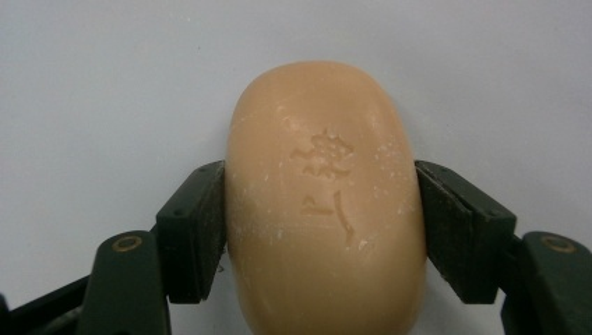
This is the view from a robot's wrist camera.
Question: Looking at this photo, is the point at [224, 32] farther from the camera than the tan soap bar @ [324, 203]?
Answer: Yes

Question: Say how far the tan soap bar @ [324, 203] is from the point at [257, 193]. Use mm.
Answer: The estimated distance from the point at [257, 193] to the tan soap bar @ [324, 203] is 17mm.

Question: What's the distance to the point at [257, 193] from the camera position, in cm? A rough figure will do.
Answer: The point at [257, 193] sits 8cm from the camera.

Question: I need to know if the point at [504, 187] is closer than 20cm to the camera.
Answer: Yes

